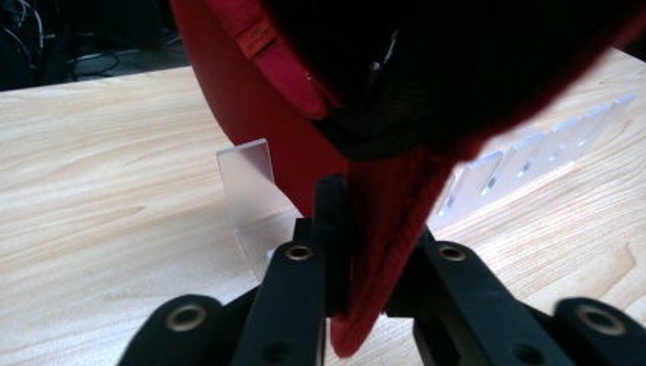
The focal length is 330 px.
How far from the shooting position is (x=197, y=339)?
2.06 inches

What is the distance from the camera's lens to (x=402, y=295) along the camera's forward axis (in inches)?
3.28

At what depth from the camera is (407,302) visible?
8.4 centimetres
